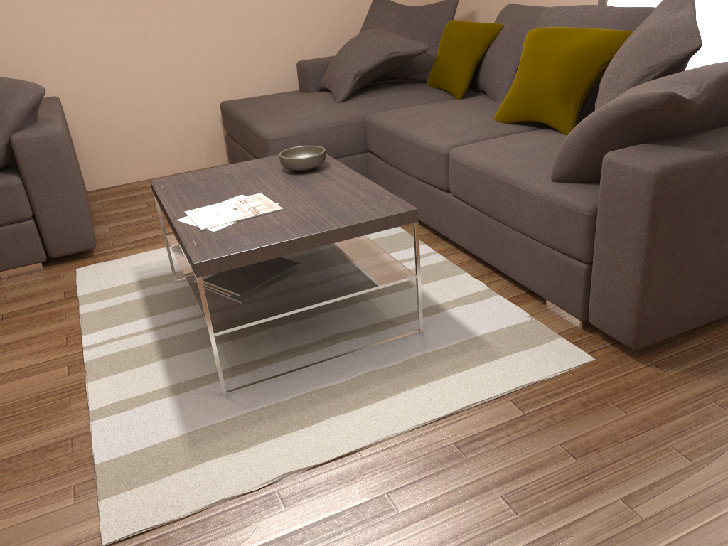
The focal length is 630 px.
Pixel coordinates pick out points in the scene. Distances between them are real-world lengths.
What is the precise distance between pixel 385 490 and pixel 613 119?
4.89 feet

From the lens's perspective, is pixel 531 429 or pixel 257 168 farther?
pixel 257 168

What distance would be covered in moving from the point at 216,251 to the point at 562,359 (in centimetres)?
135

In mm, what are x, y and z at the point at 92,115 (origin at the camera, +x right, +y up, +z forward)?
(-2016, 1168, 4675)

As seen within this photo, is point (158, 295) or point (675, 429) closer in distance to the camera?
point (675, 429)

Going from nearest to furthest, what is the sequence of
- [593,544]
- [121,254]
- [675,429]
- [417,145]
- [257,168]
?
[593,544], [675,429], [257,168], [417,145], [121,254]

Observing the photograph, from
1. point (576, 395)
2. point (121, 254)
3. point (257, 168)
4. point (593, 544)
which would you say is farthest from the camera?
point (121, 254)

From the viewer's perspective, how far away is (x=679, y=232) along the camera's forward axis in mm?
2147

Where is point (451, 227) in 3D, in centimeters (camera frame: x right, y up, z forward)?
(46, 24, 331)

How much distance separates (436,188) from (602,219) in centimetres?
122

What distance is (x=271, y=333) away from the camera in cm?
273

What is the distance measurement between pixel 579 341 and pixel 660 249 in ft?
1.73

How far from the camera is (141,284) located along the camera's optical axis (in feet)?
10.8

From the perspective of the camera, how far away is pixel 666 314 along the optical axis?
2.29 meters

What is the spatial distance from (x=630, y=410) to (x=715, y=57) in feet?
7.29

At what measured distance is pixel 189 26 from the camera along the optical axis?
4.72 meters

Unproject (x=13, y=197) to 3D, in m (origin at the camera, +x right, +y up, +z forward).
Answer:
(-1.86, 0.40, 3.35)

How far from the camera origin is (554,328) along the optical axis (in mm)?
2606

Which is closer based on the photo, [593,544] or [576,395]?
[593,544]

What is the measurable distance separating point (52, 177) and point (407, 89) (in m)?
2.36

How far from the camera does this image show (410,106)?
411cm

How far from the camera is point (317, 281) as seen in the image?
256 centimetres

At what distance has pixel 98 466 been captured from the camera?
6.78 feet
